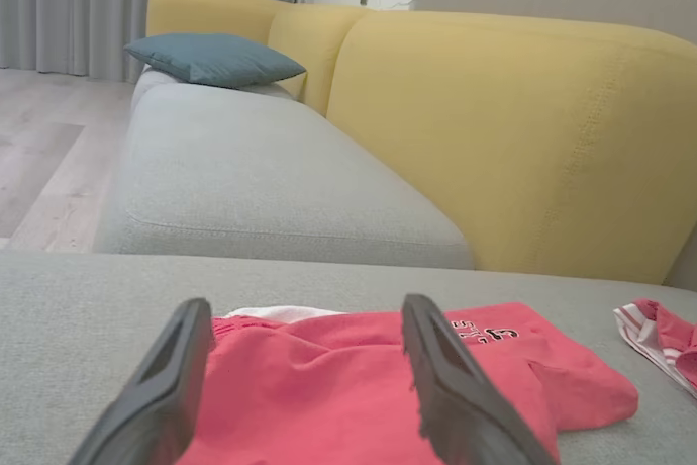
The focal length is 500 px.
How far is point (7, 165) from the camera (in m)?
1.632
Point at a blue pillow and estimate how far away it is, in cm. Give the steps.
Pixel: (210, 59)
Opposite edges: (140, 60), (292, 60)
Span in pixels = 292 − 140 = 152 px
Physical span ≈ 53.5 cm
Depth = focal length × physical span ÷ span in pixels = 500 × 53.5 ÷ 152 = 176.0 cm
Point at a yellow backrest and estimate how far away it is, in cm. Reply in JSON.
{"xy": [552, 122], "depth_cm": 69.5}
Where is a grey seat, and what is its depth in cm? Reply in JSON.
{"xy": [246, 183], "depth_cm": 73.9}
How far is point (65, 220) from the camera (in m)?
1.339
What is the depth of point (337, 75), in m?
1.587
